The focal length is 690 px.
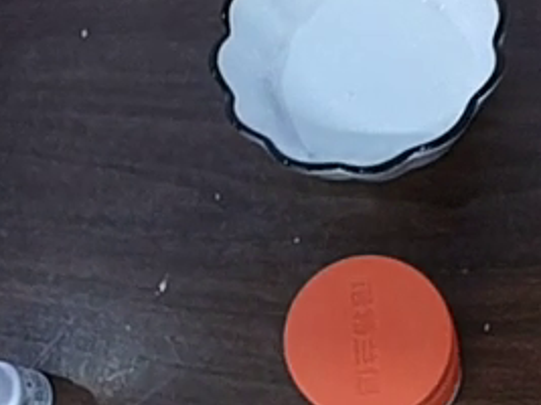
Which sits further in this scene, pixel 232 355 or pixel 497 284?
pixel 232 355

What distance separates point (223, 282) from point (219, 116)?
3.61 inches

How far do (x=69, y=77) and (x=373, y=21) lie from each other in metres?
0.190

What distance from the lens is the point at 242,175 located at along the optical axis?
354mm

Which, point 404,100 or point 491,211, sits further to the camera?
point 404,100

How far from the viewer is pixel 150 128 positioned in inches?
14.98

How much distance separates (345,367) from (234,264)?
14.5 centimetres

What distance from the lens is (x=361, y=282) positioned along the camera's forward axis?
0.681ft

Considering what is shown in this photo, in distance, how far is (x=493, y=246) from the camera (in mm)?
305

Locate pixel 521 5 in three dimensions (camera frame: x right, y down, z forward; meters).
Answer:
(0.134, -0.107, 0.343)

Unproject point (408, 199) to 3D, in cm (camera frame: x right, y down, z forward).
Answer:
(6.6, -0.1, 32.4)

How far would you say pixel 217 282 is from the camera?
337 mm

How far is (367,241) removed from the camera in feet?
1.058

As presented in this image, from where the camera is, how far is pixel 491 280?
30.0 cm

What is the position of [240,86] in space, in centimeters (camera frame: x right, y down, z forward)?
(-1.5, -5.6, 33.1)

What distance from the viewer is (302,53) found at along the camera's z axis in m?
0.357

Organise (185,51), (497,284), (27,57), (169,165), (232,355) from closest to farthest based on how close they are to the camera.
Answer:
(497,284)
(232,355)
(169,165)
(185,51)
(27,57)

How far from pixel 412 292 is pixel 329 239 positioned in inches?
5.04

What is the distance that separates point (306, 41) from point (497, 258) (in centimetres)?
15.1

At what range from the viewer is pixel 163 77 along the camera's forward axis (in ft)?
1.282

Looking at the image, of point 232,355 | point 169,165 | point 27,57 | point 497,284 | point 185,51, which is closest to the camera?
point 497,284

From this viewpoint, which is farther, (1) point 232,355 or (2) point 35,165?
(2) point 35,165

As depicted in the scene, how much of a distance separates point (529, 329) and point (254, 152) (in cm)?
16.3
